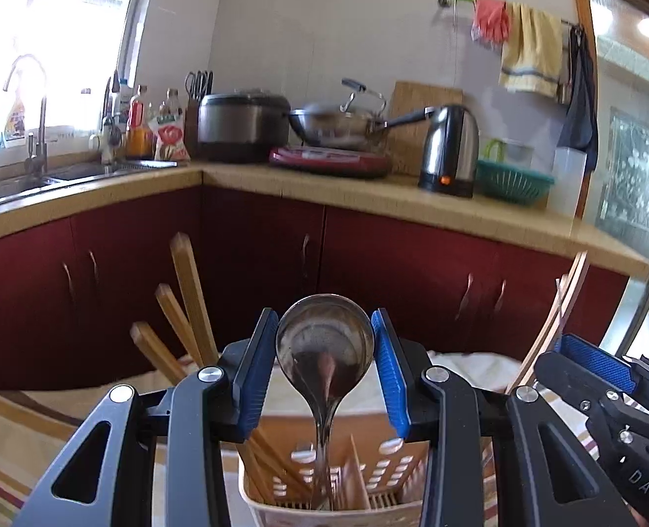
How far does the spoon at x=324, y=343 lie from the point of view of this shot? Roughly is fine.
11 centimeters
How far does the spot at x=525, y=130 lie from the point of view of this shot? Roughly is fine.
85 centimeters
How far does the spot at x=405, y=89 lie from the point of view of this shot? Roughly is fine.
96 centimeters
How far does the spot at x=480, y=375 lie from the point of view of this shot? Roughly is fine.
40 centimeters
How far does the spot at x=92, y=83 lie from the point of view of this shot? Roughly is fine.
78 centimeters
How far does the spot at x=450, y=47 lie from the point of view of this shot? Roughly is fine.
85 centimeters
